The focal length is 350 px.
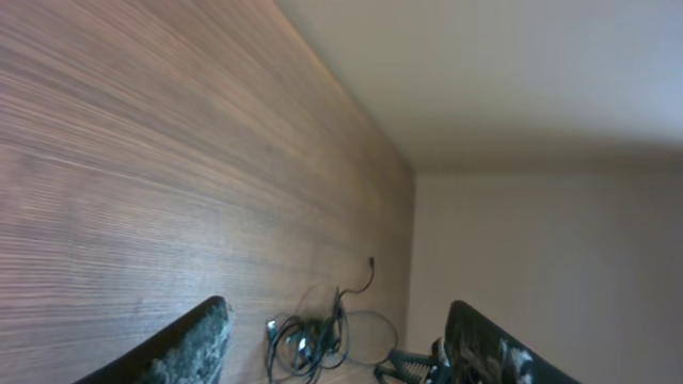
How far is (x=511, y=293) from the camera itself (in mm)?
897

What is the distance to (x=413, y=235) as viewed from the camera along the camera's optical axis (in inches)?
40.74

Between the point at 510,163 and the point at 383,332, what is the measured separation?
54.3 centimetres

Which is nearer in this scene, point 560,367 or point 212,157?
point 212,157

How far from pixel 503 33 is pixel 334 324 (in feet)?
1.67

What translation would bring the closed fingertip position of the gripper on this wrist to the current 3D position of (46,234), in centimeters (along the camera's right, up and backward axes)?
(-19.2, 0.7, -12.8)

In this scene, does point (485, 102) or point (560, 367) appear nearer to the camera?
point (485, 102)

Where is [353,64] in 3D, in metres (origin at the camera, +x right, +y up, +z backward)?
(0.019, 0.211, -0.566)

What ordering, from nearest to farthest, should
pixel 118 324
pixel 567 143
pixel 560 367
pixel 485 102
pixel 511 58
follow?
pixel 118 324 → pixel 511 58 → pixel 485 102 → pixel 567 143 → pixel 560 367

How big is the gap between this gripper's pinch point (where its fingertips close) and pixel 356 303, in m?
0.60

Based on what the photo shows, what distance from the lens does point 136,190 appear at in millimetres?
277

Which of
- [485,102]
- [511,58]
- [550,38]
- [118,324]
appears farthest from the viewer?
[485,102]

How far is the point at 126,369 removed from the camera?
2.23 inches

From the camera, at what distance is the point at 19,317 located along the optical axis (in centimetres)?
21.1

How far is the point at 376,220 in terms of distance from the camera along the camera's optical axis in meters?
0.76

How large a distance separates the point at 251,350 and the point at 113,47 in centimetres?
33.2

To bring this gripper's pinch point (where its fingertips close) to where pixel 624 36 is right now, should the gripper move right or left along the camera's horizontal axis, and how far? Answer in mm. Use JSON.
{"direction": "right", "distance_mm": 367}

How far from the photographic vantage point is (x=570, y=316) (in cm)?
83.5

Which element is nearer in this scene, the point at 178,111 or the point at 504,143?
the point at 178,111

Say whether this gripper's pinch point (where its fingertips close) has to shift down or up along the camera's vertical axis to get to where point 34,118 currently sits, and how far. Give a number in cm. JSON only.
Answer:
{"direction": "up", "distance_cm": 8.1}

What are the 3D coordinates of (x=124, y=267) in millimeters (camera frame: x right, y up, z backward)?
(-171, -58, -269)

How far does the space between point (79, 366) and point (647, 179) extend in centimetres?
112.6

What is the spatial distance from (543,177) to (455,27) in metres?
0.65

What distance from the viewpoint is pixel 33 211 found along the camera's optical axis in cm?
21.8

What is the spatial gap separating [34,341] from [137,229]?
9.3 cm

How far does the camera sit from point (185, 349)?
0.07 meters

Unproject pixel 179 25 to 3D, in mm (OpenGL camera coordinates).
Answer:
(-149, 154, -315)
